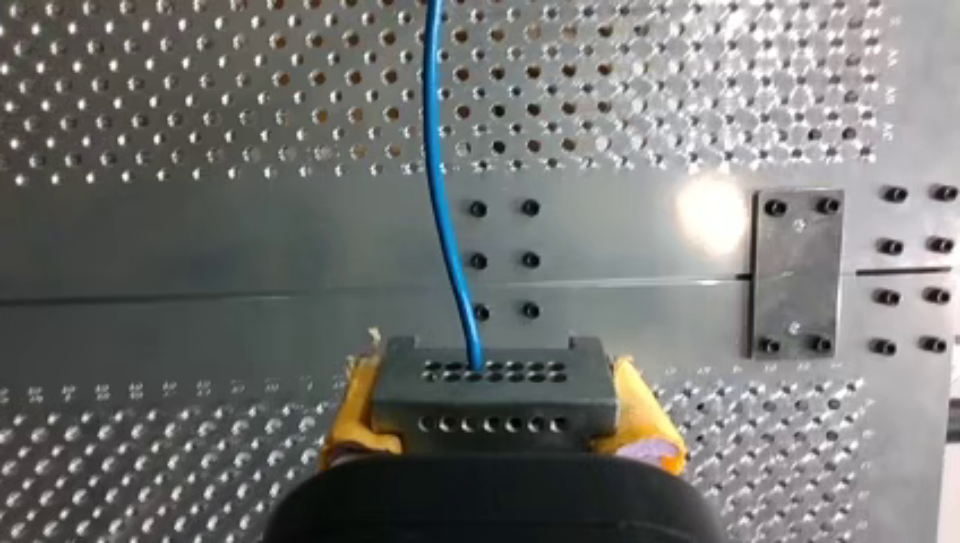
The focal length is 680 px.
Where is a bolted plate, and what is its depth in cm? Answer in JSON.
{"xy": [795, 272], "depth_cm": 39.9}
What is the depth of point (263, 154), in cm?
38.7
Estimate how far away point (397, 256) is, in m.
0.398
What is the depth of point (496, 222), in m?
0.396
